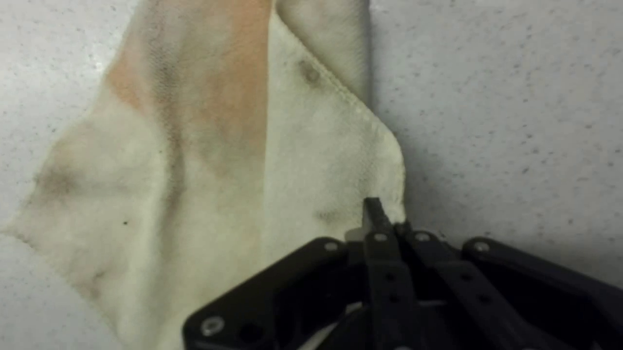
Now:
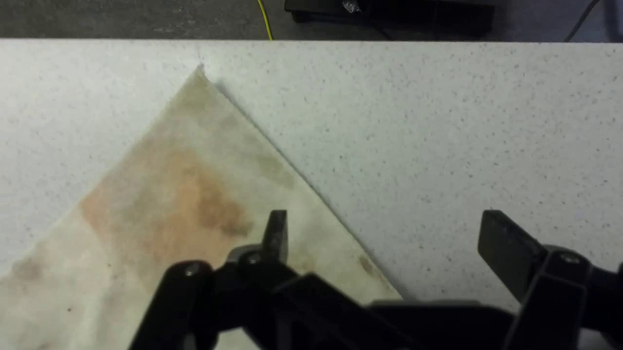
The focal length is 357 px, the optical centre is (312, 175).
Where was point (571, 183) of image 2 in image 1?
out of view
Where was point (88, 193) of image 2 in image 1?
[114, 60]
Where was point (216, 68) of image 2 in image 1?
out of view
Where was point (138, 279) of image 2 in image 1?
[202, 162]
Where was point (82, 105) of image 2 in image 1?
out of view
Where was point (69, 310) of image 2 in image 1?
[125, 223]
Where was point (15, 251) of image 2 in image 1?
[41, 160]
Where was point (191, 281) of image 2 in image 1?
on the gripper
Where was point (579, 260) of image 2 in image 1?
on the gripper
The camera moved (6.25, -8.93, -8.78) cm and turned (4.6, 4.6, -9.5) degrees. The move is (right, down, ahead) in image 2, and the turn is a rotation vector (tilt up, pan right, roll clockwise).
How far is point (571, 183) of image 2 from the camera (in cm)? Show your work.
In image 1: out of view, so can't triangulate
Depth by eye ≈ 25.2 cm
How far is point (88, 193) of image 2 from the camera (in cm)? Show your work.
In image 1: (114, 60)
Lens distortion: small
Corrected for the turn = (114, 60) rotated by (-4.6, -4.6, 9.5) degrees = (101, 52)
Disparity in y = 52 − 193 = -141 px
Pixels from centre = 52 − 175 = -123 px
Depth = (focal length × move down − pixels from centre × move ahead) / disparity = (357 × (-8.93) − (-123) × (-8.78)) / (-141) = (-3188.01 − 1079.94) / (-141) = -4267.95 / (-141) = 30.3 cm
